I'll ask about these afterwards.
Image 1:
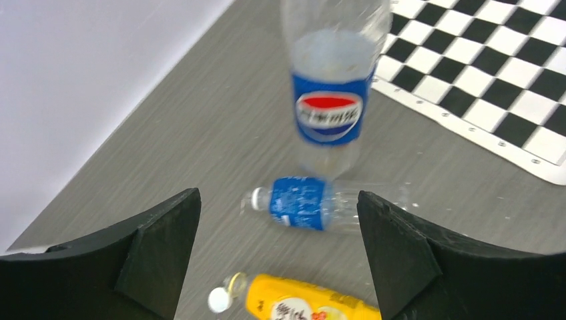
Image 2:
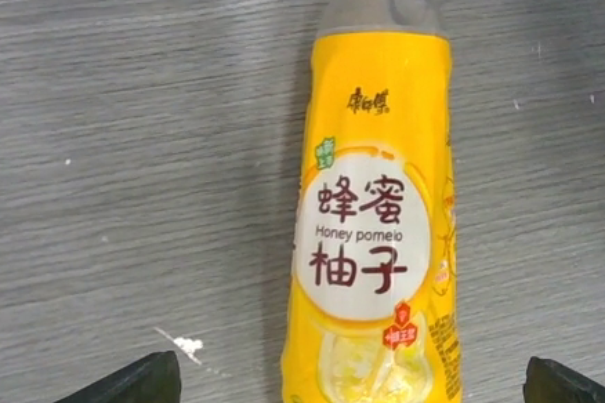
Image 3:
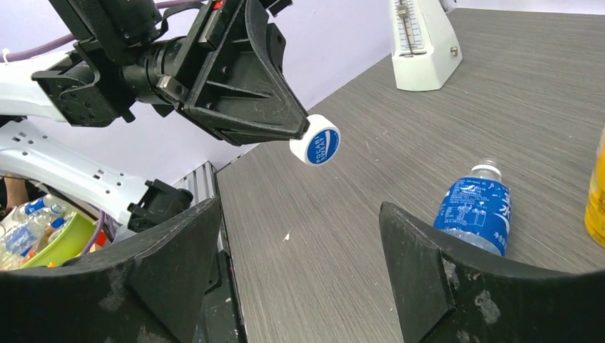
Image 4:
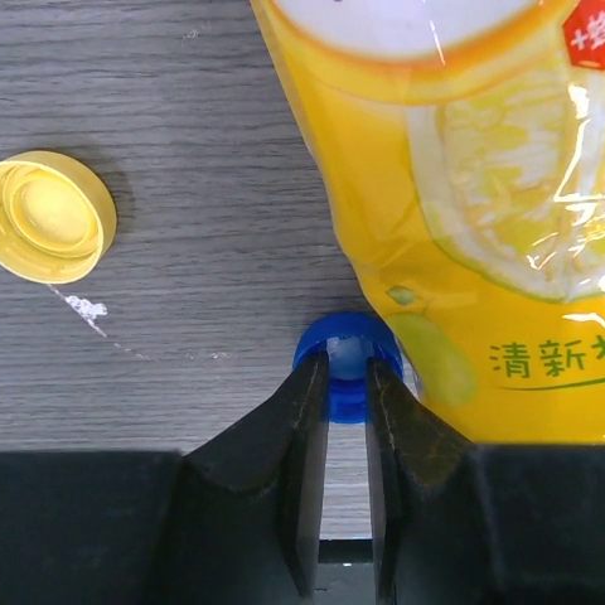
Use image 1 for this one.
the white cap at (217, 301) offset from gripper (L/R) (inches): left by 3
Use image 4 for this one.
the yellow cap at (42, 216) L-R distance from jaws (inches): left by 3
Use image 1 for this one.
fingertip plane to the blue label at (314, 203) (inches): 4
